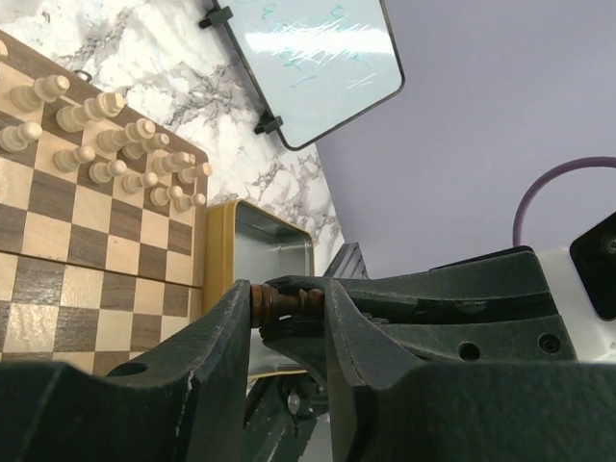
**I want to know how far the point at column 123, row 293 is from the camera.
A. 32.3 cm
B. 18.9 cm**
A

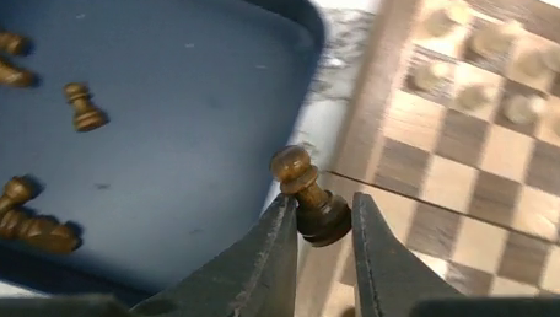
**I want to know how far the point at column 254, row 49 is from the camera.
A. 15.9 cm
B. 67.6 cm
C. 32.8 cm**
C

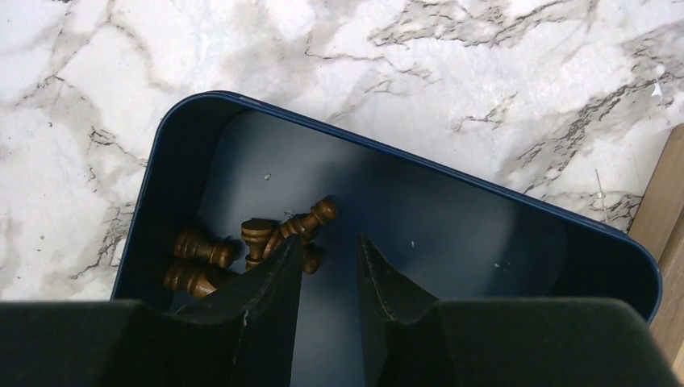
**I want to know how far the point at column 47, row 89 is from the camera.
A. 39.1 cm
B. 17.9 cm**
B

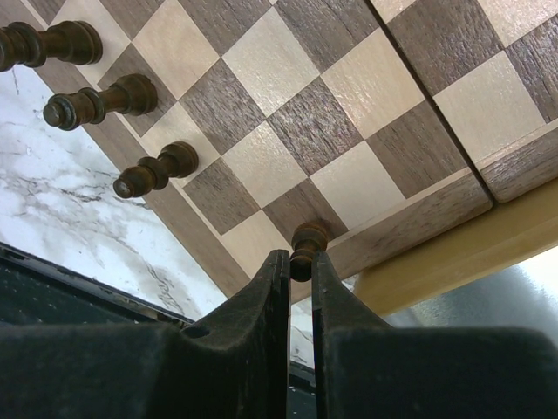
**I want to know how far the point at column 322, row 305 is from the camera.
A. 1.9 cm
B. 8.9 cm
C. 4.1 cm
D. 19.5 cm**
B

